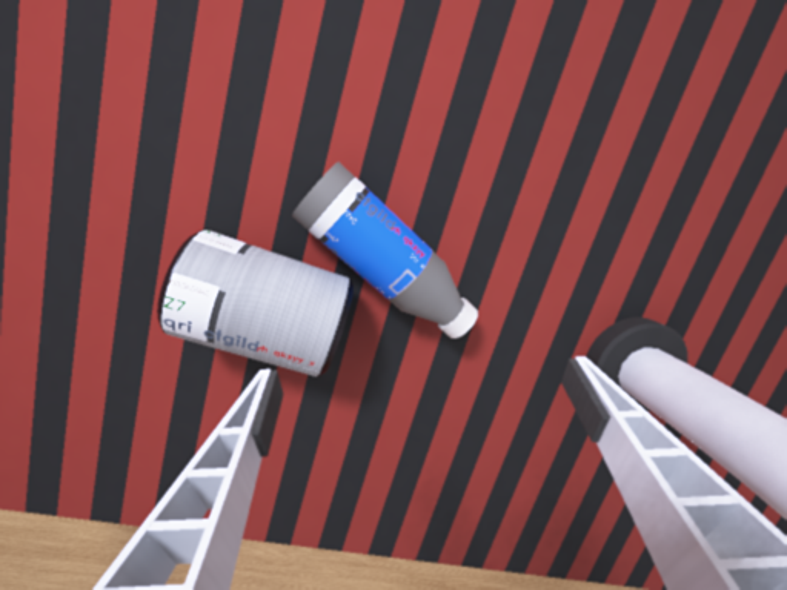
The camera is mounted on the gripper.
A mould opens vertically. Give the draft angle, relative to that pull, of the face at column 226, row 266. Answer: ~45 deg
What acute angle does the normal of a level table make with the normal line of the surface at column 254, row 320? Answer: ~3 deg
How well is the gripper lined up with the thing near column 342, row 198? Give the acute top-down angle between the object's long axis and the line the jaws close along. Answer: ~45 deg
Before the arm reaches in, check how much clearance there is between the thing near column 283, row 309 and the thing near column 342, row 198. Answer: ~7 millimeters
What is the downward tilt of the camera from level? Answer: ~73 deg
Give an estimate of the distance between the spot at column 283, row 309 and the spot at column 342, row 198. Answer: ~79 millimeters
